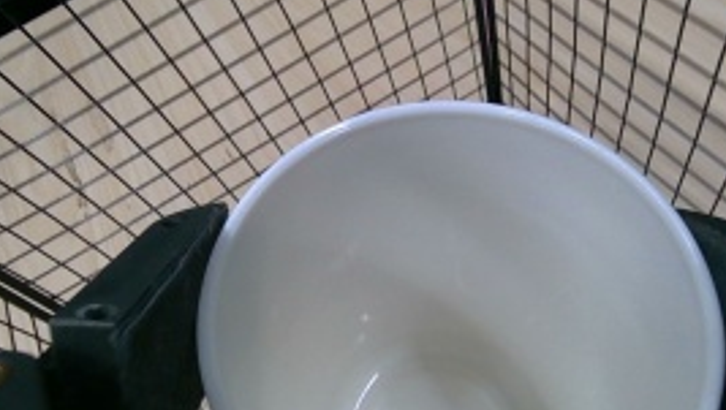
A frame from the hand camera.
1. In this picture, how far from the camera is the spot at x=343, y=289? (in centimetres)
It's 9.9 centimetres away.
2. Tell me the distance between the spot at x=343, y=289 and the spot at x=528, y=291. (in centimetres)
About 3.1 centimetres apart.
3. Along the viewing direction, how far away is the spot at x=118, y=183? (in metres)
I'd estimate 0.324 metres.
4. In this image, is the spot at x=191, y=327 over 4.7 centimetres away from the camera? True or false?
true
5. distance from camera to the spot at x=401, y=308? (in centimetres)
10.9 centimetres or so.
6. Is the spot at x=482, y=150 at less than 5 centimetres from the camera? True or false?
false
